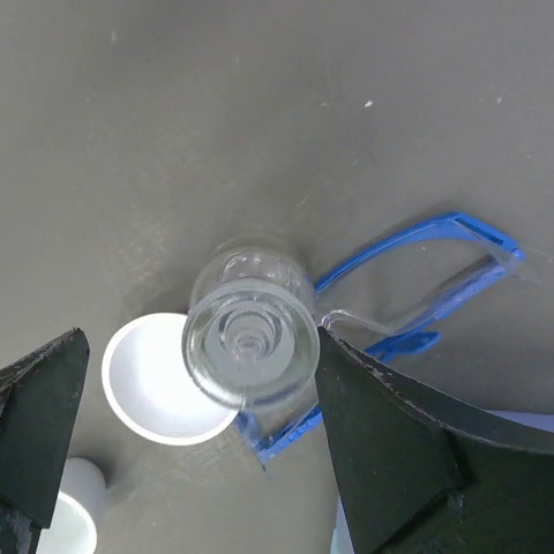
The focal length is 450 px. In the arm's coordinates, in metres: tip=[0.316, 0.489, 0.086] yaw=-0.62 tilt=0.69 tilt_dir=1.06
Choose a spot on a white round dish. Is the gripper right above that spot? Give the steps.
White round dish: at (148, 387)
Where the gripper would land: (199, 342)
Error right in the picture ~ -0.030 m
Error up in the picture ~ -0.042 m
Picture right, in the arm's axes = (cos(yaw), sin(yaw)) = (cos(-0.62), sin(-0.62)) = (0.814, -0.581)
Picture up, in the arm's axes = (-sin(yaw), cos(yaw)) = (0.581, 0.814)
Move = error right * picture right + error up * picture up = -0.030 * (0.814, -0.581) + (-0.042) * (0.581, 0.814) = (-0.049, -0.017) m
Target = tip + move = (0.316, 0.489) + (-0.049, -0.017) = (0.267, 0.472) m
Distance to move = sqrt((-0.049)**2 + (-0.017)**2) = 0.052 m
Lined up (within 0.02 m)? 0.052 >= 0.02, so no
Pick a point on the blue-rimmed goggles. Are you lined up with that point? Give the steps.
Blue-rimmed goggles: at (458, 299)
Where the gripper would land: (199, 342)
Error right in the picture ~ 0.108 m
Error up in the picture ~ 0.005 m
Picture right, in the arm's axes = (cos(yaw), sin(yaw)) = (cos(-0.62), sin(-0.62)) = (0.814, -0.581)
Picture up, in the arm's axes = (-sin(yaw), cos(yaw)) = (0.581, 0.814)
Move = error right * picture right + error up * picture up = 0.108 * (0.814, -0.581) + 0.005 * (0.581, 0.814) = (0.091, -0.059) m
Target = tip + move = (0.316, 0.489) + (0.091, -0.059) = (0.407, 0.430) m
Distance to move = sqrt(0.091**2 + (-0.059)**2) = 0.108 m
Lined up (within 0.02 m)? 0.108 >= 0.02, so no
